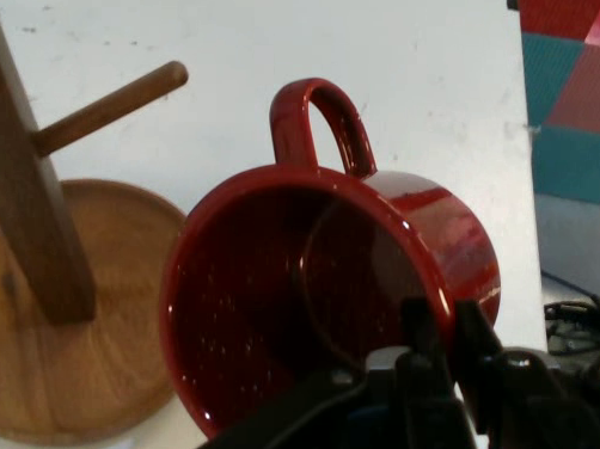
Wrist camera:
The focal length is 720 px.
**Question:** How far does the peg at (109,106) lie from the point of view of this shot in centimetres?
**Answer:** 26.1 centimeters.

**Question:** Quick check: how far is the spot at (378,370) from the peg at (109,106) in centimetres?
**Answer:** 16.2 centimeters.

**Question:** Based on this photo, what's the distance between the spot at (551,291) and the spot at (326,165) in centimetres?
**Answer:** 74.2 centimeters.

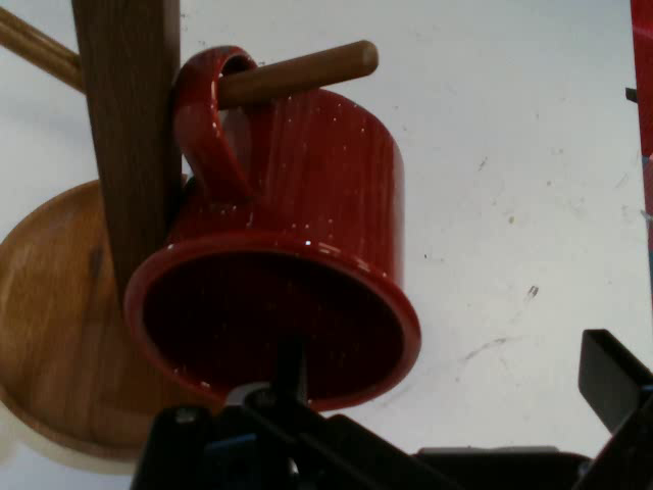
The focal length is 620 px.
**Question:** How far does the spot at (407,401) lie from the point of view of this shot in centimetres?
**Answer:** 29.5 centimeters.

**Question:** Quick check: how far is the peg at (295,72) from the red mug at (295,266) in centimetres?
**Answer:** 12.0 centimeters.

**Question:** Based on this photo, what's the distance between the spot at (549,443) and the spot at (359,152) in centimetres?
**Answer:** 17.5 centimeters.

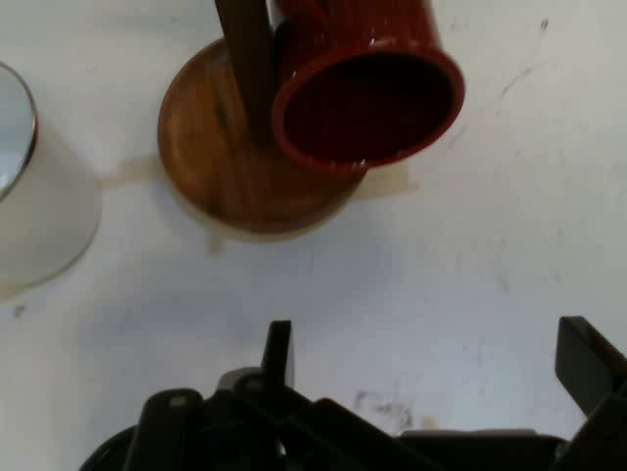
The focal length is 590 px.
**Question:** How far does the spot at (608,241) lie from the point of view of this shot in centimetres?
**Answer:** 36.0 centimeters.

**Question:** Quick check: how far is the spot at (608,241) from the red mug at (367,98) in centimetres?
**Answer:** 16.9 centimeters.

**Question:** Based on this photo, what's the distance between the white cup at (29,196) and the spot at (57,171) in centimetres?
**Answer:** 2.7 centimeters.

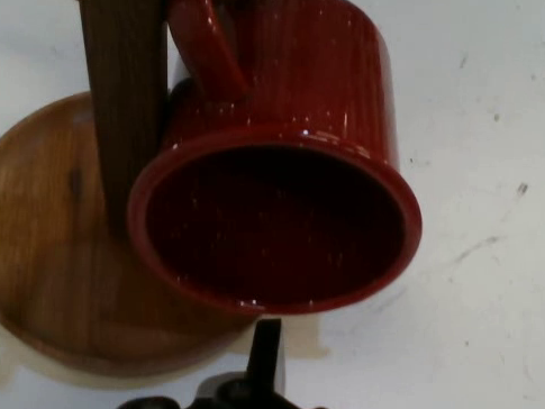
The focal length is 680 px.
**Question:** How far does the red mug at (284,176) lie from the point of view of this shot in centimetres?
**Answer:** 30.8 centimeters.

**Question:** Quick check: how far is the red mug at (284,176) from the spot at (90,60) in centimetres?
**Answer:** 11.3 centimeters.

**Question:** Based on this photo, what's the distance between the spot at (16,158) and the spot at (357,317) in centimetres?
**Answer:** 17.5 centimeters.

